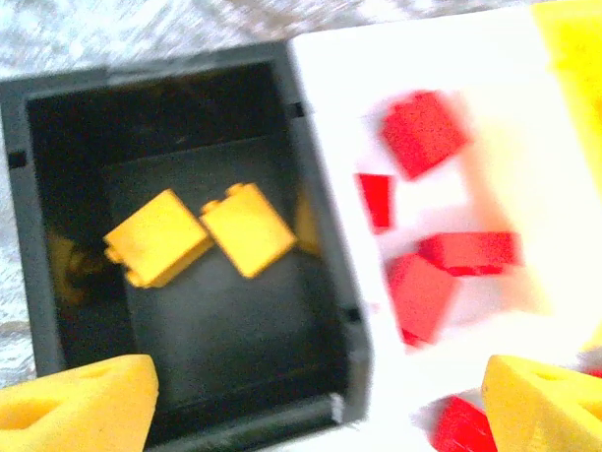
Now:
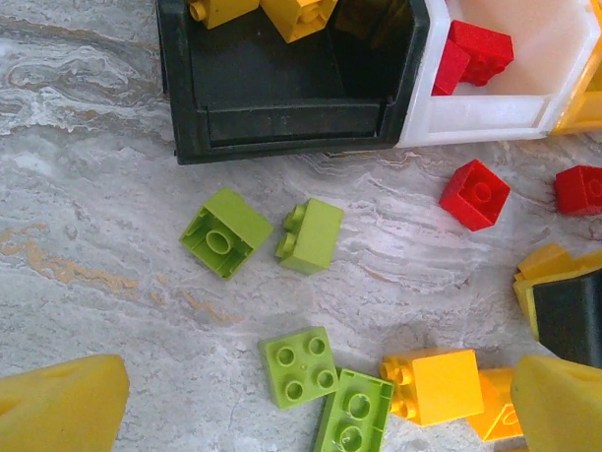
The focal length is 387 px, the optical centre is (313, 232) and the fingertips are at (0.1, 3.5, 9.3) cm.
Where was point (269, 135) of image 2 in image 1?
[209, 451]
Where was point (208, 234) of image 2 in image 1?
out of view
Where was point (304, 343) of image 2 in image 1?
out of view
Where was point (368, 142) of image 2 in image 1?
[331, 427]
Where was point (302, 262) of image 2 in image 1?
out of view
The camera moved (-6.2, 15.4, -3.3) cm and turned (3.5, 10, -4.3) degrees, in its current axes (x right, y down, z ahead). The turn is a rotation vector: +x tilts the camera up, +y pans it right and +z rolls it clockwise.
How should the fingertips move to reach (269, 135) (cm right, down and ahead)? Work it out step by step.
Match in image 1: (209, 451)
Lens distortion: small
With the camera's turn undone = (209, 451) rotated by (-3.5, -10, 4.3) degrees = (107, 489)
Disparity in y = 489 - 135 = 354 px
Pixels from centre = 489 - 232 = 257 px
Depth = (focal length · move down - pixels from centre · move ahead) / disparity = (387 · 15.4 - 257 · (-3.3)) / 354 = (5959.8 - (-848.1)) / 354 = 6807.9 / 354 = 19.2 cm
Right of the camera = (x - centre x) · depth / focal length = (269 - 313) · 19.2 / 387 = -2.2 cm
Down from the camera = (y - centre y) · depth / focal length = (135 - 232) · 19.2 / 387 = -4.8 cm
From the fingertips = (right, down, depth) - fingertips = (-2.2, -4.8, 19.2) - (0.1, 3.5, 9.3) = (-2.3, -8.3, 9.9) cm
If I closed now, would that point be between the fingertips? no
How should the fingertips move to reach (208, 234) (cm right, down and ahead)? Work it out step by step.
Match in image 1: out of view, so can't triangulate
Depth ≈ 18.3 cm
Right of the camera = (x - centre x) · depth / focal length = (208 - 313) · 18.3 / 387 = -5.0 cm
Down from the camera = (y - centre y) · depth / focal length = (234 - 232) · 18.3 / 387 = 0.1 cm
From the fingertips = (right, down, depth) - fingertips = (-5.0, 0.1, 18.3) - (0.1, 3.5, 9.3) = (-5.1, -3.4, 9.0) cm
If I closed now, would that point be between the fingertips? no
